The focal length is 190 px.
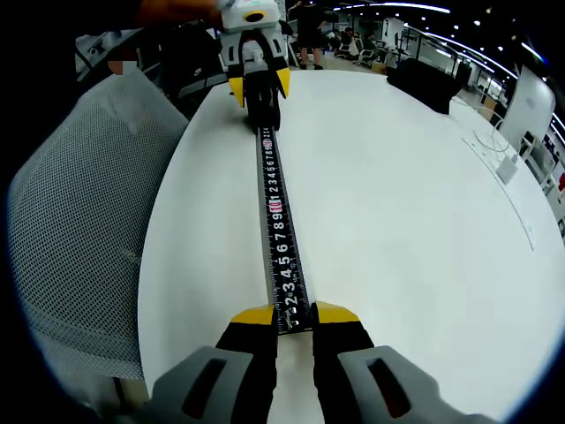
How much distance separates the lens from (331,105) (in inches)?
11.90

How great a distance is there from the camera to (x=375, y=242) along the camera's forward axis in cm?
15.0

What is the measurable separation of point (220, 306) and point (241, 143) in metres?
0.21

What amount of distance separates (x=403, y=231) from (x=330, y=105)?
268 mm

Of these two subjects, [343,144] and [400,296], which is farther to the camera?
[343,144]

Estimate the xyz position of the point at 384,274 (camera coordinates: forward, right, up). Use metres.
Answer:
(0.134, 0.077, -0.047)

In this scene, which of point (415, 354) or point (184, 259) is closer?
point (415, 354)

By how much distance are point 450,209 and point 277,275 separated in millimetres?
210

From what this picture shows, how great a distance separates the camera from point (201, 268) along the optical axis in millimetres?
145

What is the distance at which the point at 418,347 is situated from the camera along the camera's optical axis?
3.72 inches

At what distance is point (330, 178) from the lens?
0.19 meters

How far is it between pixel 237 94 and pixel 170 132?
16.5 cm

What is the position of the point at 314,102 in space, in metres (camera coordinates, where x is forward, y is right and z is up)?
(0.309, 0.048, 0.217)

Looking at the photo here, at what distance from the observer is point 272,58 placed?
199 mm

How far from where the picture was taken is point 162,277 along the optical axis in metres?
0.14

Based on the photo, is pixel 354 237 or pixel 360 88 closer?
pixel 354 237

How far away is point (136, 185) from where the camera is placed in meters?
0.20
